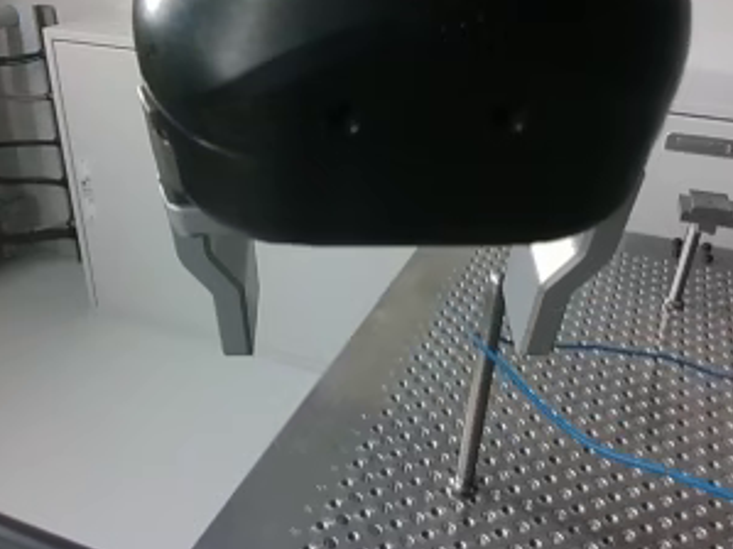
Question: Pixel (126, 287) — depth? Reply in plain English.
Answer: Pixel (126, 287) sits 1.81 m from the camera.

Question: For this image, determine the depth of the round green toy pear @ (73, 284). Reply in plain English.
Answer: I'd need a view that shows the round green toy pear, and this one doesn't.

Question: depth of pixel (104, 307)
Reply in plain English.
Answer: As far as I can tell, pixel (104, 307) is 1.86 m from the camera.

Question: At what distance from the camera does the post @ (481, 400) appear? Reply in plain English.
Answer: The z-distance from the camera to the post @ (481, 400) is 0.44 m.

